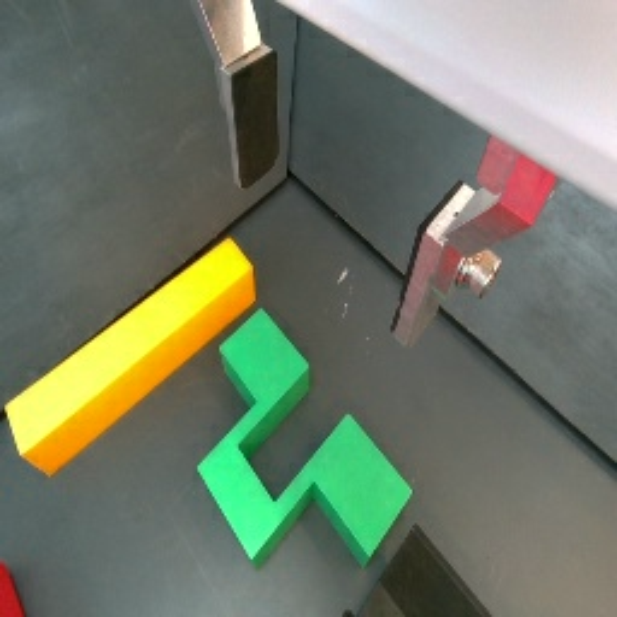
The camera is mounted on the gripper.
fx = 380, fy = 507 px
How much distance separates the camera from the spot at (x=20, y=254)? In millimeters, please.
305 mm.
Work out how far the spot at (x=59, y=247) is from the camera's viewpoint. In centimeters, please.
31.9 cm.
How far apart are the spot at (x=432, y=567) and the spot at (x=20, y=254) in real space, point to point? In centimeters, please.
35.3 cm.
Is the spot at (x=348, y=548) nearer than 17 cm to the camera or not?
No.
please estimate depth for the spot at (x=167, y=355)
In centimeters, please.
31.3 cm.
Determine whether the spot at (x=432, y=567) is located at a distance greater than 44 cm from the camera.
No.
